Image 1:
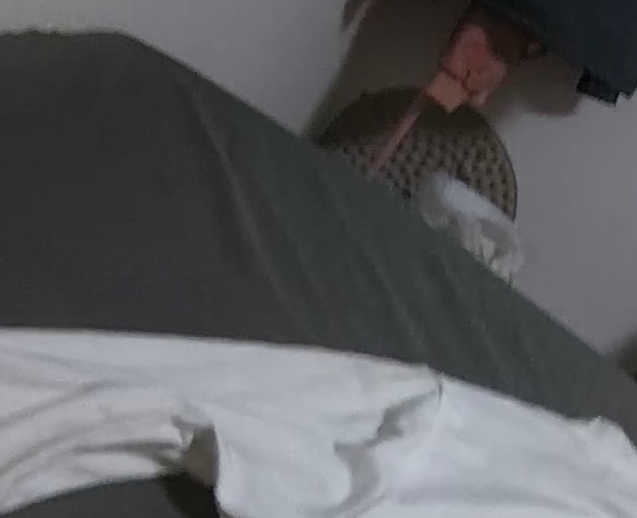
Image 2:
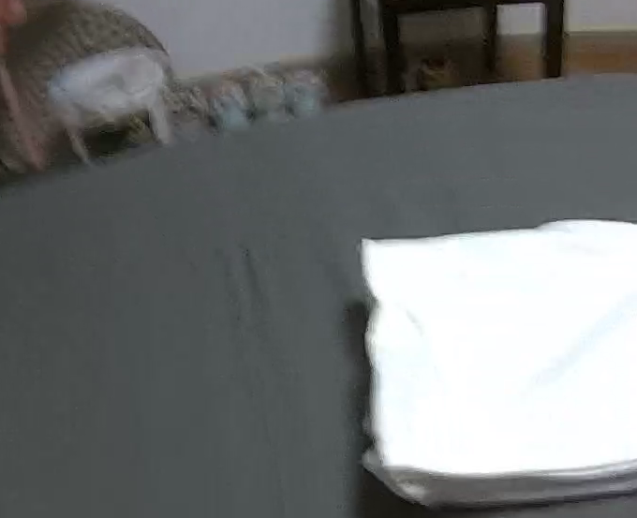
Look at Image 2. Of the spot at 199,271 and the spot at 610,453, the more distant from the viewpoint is the spot at 199,271.
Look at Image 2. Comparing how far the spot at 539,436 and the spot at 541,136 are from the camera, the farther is the spot at 541,136.
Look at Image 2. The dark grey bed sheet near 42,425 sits 54 cm from the camera.
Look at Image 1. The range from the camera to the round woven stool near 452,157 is 167 cm.
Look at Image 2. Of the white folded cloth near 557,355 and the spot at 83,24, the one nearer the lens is the white folded cloth near 557,355.
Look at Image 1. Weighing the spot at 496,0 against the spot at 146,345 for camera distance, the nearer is the spot at 146,345.
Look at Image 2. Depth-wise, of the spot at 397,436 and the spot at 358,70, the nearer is the spot at 397,436.
